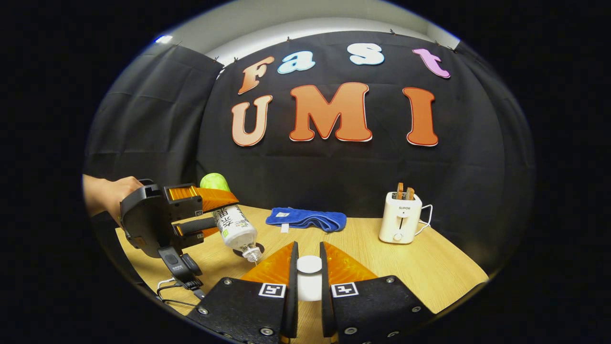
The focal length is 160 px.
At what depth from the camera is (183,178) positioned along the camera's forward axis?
2.555 ft

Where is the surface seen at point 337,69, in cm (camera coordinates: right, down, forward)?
(15.1, -59.2, 55.5)

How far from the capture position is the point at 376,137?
529 millimetres

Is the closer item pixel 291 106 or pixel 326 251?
pixel 326 251

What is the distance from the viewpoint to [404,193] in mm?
476

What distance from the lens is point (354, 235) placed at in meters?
0.469

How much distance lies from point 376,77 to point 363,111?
226mm

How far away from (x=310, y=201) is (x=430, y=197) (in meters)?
0.537

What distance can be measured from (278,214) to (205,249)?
0.352m

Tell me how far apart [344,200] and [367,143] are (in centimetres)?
28.4

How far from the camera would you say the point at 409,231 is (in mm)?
344

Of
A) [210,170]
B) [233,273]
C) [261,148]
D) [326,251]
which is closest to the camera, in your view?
[326,251]

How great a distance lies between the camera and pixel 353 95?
1.765ft

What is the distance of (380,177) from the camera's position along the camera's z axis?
551 millimetres

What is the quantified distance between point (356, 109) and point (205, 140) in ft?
3.130

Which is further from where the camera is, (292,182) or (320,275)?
(292,182)

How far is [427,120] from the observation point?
1.393ft

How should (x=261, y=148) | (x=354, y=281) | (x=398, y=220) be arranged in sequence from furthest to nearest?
(x=261, y=148) → (x=398, y=220) → (x=354, y=281)

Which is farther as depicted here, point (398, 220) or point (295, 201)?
point (295, 201)

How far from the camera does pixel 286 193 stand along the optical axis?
69.1 centimetres

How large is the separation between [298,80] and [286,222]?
0.755 meters

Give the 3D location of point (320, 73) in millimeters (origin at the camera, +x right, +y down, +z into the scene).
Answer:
(65, -576, 587)

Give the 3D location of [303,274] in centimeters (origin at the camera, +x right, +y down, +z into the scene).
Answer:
(-0.2, 8.6, 9.4)
